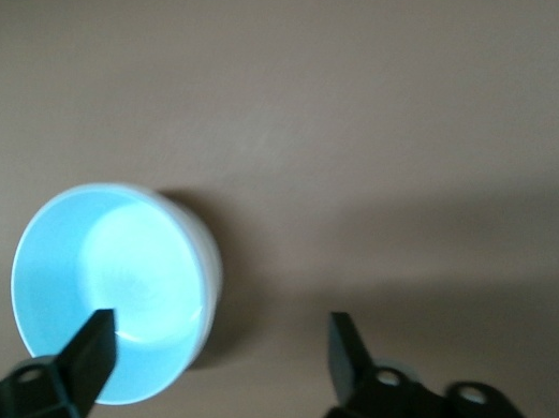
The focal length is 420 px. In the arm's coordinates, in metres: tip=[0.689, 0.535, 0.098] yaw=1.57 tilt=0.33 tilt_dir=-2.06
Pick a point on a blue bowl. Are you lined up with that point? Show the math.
Blue bowl: pixel (116, 247)
Going straight down, the gripper lands at: (281, 274)
Offset right in the picture ≈ -0.104 m
Offset up in the picture ≈ 0.018 m
Picture right, in the arm's axes = (cos(yaw), sin(yaw)) = (cos(1.57), sin(1.57)) = (0.001, 1.000)
Picture up, in the arm's axes = (-sin(yaw), cos(yaw)) = (-1.000, 0.001)
Move = offset right · picture right + offset up · picture up = -0.104 · (0.001, 1.000) + 0.018 · (-1.000, 0.001) = (-0.018, -0.104) m
Goal = tip + move = (0.689, 0.535) + (-0.018, -0.104) = (0.671, 0.431) m
Length of the move = √((-0.018)² + (-0.104)²) = 0.106 m
Lined up (within 0.02 m)? 0.106 ≥ 0.02, so no
